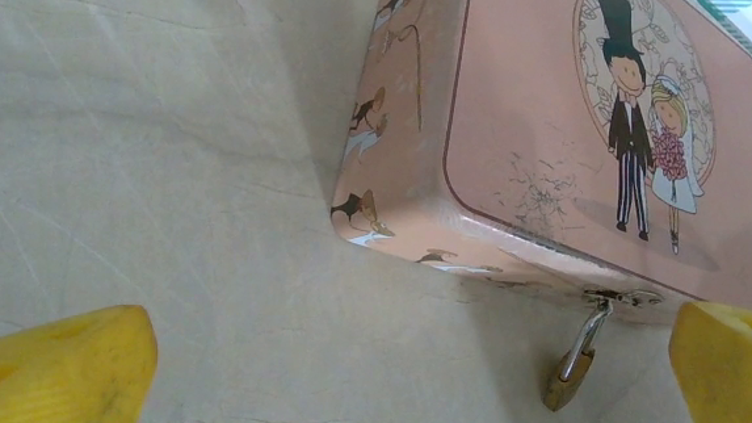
1. With pixel x growing to the right, is the padlock's x-coordinate larger or smaller than the gripper's in the camera image? Format: JSON
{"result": "larger"}
2. Which side, left or right, should the arm veer to deliberately nudge the padlock? Format: JSON
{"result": "right"}
